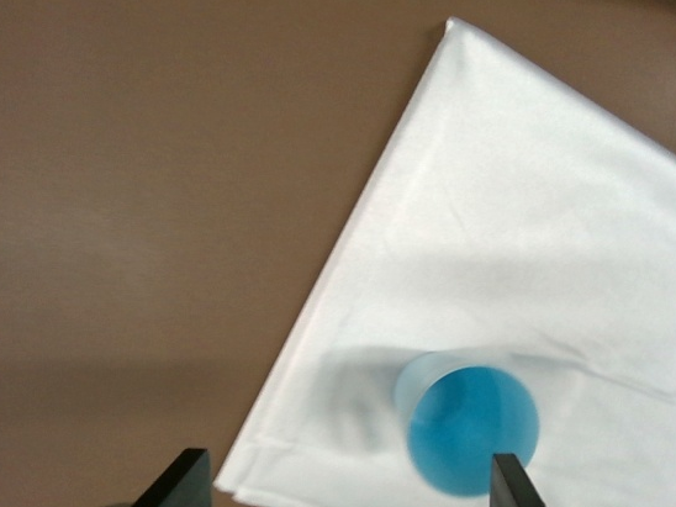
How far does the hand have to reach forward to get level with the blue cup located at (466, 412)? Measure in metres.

0.172 metres

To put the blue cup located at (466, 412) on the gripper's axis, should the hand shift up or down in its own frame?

down

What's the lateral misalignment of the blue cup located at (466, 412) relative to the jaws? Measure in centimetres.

7.1 centimetres to the right

